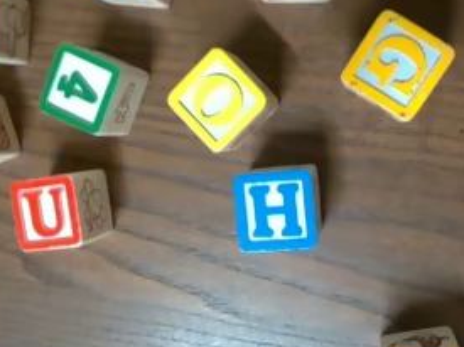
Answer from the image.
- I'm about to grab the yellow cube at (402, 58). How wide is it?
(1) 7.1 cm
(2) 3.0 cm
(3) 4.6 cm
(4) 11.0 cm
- 2
